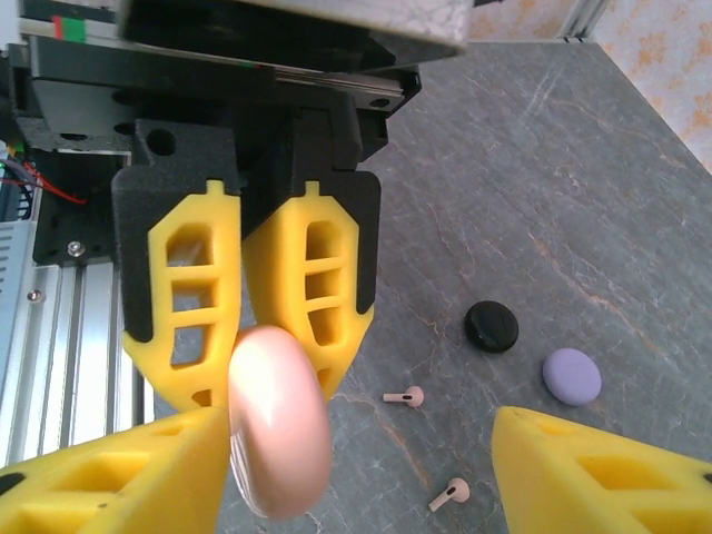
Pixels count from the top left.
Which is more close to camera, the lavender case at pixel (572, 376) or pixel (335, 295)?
Pixel (335, 295) is closest.

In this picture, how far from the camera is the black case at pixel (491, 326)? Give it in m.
Roughly 0.385 metres from the viewpoint.

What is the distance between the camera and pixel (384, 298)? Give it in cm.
Looks like 40.7 centimetres.

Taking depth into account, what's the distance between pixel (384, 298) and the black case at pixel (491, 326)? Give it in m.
It's about 0.099 metres.

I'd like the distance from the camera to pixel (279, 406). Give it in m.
0.093 metres.

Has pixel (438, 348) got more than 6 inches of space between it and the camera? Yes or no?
Yes.

